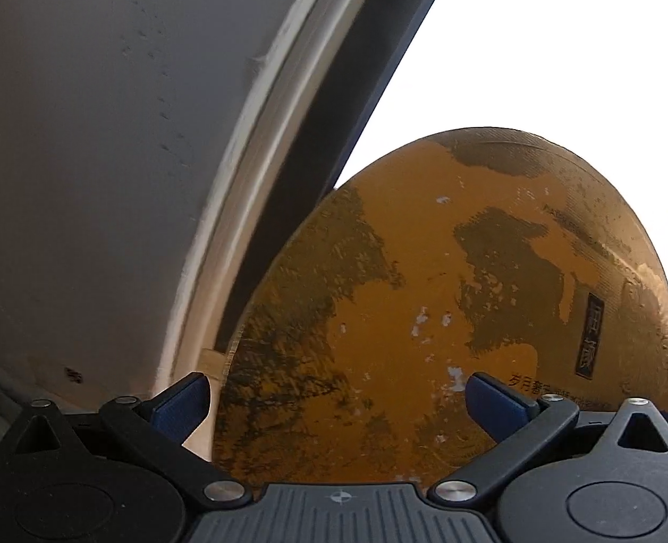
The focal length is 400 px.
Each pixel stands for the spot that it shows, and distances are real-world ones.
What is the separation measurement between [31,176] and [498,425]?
235 millimetres

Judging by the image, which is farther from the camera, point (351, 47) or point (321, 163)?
point (321, 163)

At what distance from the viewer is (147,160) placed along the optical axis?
0.158 metres

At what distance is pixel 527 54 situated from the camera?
254 mm

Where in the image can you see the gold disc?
(449, 311)

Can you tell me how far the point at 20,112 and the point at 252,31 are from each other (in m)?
0.126

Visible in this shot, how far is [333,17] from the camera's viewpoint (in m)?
0.170

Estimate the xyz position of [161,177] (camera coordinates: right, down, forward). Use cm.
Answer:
(-7.7, -4.2, 16.2)

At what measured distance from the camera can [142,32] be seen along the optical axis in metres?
0.132

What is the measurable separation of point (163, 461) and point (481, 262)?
15.1cm

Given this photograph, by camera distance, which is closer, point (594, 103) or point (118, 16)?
point (118, 16)

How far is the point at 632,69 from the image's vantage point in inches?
9.79

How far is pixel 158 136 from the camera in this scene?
15.4 centimetres

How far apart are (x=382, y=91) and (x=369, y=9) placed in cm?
6.1

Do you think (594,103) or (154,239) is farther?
(594,103)

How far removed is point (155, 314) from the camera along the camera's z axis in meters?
0.191

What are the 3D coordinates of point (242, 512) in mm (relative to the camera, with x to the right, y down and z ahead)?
(-15, 38, 54)

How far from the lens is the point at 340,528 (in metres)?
0.051
